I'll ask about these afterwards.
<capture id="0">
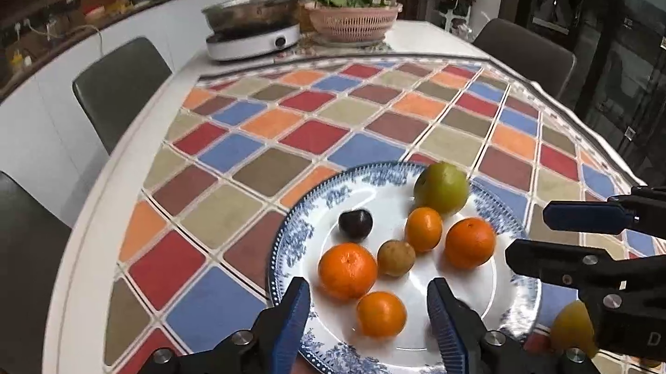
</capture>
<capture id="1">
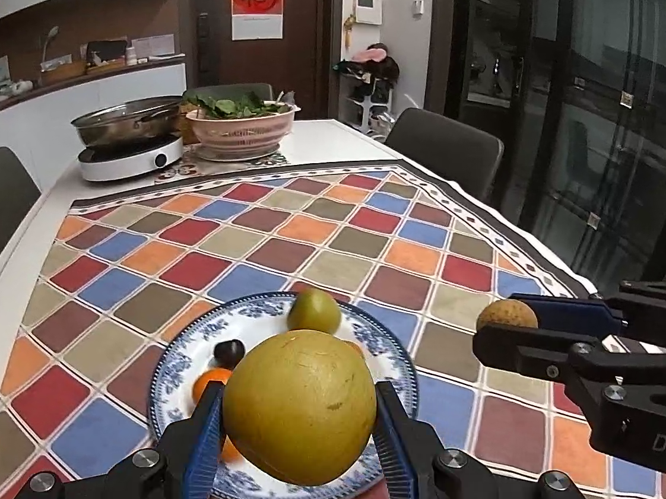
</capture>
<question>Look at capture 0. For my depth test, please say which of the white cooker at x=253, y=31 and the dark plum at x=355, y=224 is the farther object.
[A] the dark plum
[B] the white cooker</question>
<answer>[B] the white cooker</answer>
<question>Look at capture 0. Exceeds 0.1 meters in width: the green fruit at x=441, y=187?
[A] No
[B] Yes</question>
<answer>[A] No</answer>
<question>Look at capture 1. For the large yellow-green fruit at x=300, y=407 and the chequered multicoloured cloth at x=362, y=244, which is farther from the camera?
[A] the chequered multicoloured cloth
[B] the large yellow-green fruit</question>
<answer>[A] the chequered multicoloured cloth</answer>
